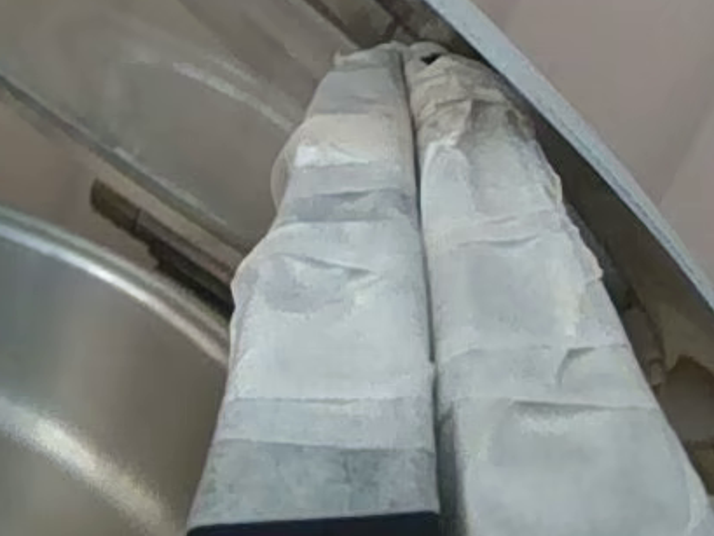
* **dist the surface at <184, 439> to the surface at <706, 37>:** 222 mm.
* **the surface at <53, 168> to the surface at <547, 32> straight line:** 241 mm.
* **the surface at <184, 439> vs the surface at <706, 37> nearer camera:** The surface at <706, 37>.
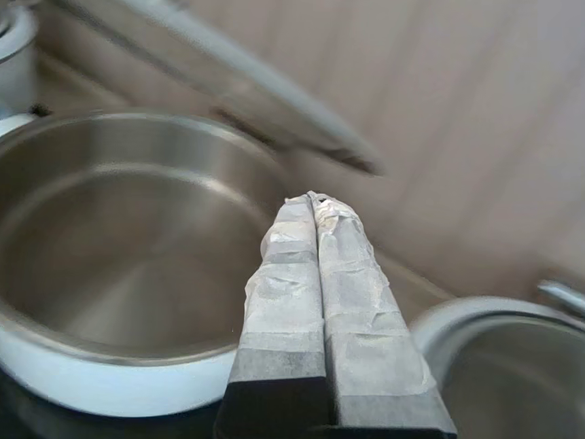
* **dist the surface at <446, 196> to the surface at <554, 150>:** 114 mm.
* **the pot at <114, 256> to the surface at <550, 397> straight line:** 468 mm.
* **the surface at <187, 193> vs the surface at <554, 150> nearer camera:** The surface at <554, 150>.
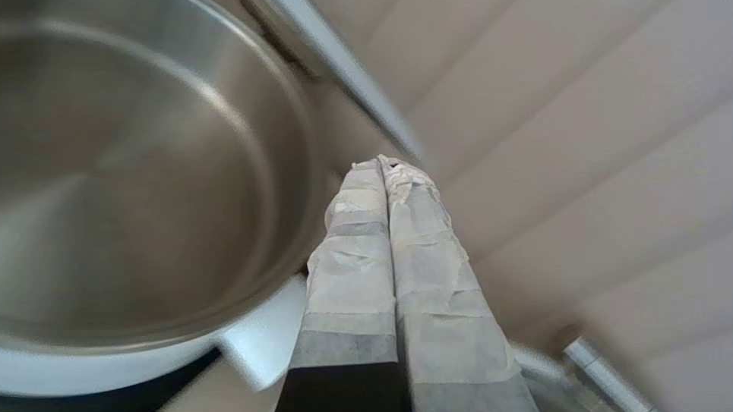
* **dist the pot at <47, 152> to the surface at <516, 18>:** 371 mm.
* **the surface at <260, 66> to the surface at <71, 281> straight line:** 232 mm.
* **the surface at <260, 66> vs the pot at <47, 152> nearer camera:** The pot at <47, 152>.
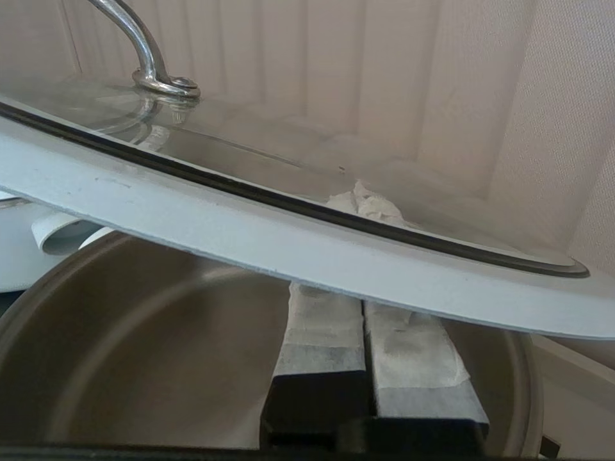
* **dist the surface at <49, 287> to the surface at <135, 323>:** 78 mm.
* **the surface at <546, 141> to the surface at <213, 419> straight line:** 328 mm.
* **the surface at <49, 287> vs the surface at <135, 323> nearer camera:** The surface at <49, 287>.
